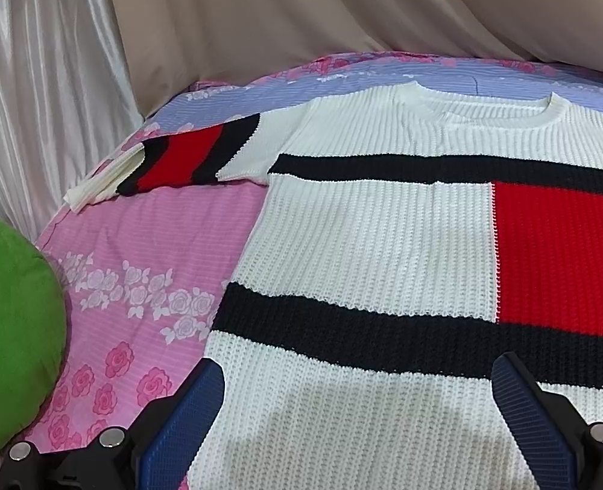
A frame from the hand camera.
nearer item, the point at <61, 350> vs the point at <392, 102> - the point at <61, 350>
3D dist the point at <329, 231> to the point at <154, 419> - 27.0 centimeters
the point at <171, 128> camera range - 61.6 centimeters
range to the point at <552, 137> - 35.3 centimeters
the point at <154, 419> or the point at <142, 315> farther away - the point at <142, 315>
